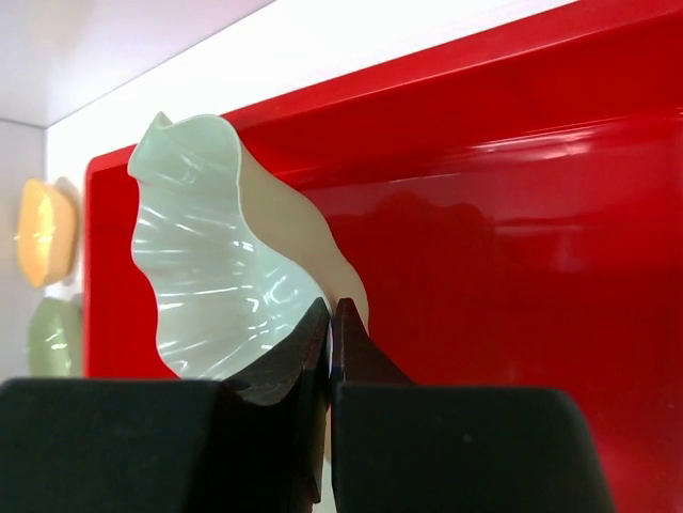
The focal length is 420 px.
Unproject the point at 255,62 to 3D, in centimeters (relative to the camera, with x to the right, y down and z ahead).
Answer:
(-7.7, -15.5, 33.8)

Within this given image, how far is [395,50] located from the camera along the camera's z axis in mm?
255

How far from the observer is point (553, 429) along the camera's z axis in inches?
1.21

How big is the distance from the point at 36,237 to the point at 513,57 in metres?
0.656

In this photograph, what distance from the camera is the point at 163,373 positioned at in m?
0.399

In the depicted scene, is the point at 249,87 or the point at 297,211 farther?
the point at 249,87

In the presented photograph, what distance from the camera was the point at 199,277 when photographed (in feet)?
0.679

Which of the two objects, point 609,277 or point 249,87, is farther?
point 249,87

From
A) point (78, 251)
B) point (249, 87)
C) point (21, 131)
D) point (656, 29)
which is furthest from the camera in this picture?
point (21, 131)

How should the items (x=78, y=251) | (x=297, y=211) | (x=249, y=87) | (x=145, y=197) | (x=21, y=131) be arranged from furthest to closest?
(x=21, y=131) > (x=78, y=251) > (x=249, y=87) > (x=145, y=197) > (x=297, y=211)

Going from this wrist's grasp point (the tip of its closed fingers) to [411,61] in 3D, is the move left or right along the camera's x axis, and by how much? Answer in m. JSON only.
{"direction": "right", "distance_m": 0.029}

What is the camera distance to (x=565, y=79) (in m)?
0.151

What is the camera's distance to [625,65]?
0.139 metres

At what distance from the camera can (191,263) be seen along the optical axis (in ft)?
0.677

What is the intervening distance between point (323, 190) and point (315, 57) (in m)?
0.098

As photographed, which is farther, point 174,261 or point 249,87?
point 249,87

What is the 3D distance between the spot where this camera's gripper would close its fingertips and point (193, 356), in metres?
0.090

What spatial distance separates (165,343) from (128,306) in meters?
0.208

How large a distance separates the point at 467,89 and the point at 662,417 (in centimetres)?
15.7

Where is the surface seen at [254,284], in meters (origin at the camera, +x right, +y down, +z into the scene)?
(-0.046, 0.015, 0.200)

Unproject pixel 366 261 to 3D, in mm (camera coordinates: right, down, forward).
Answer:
(10, 5, 266)

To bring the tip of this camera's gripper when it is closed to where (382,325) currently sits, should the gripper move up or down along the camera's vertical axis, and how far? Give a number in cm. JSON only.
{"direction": "down", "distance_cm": 2.5}

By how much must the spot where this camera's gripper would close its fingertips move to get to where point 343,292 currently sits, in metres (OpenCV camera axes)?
(0.003, -0.005, 0.005)

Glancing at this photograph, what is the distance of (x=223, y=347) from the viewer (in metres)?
0.199

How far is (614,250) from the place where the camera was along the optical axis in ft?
0.601

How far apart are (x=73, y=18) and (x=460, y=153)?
35.0 centimetres

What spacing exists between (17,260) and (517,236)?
719mm
